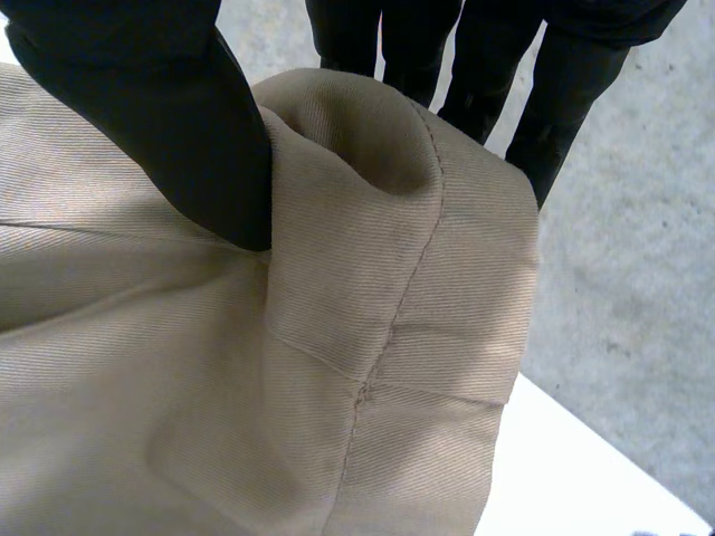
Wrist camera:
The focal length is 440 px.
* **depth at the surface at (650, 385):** 54.9 centimetres.
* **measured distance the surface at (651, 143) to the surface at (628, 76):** 8.3 centimetres.
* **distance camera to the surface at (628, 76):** 51.0 centimetres.
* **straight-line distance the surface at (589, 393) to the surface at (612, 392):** 2.8 centimetres.
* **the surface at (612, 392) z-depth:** 57.0 centimetres.
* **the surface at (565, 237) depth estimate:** 56.7 centimetres.
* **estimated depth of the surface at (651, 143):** 51.1 centimetres.
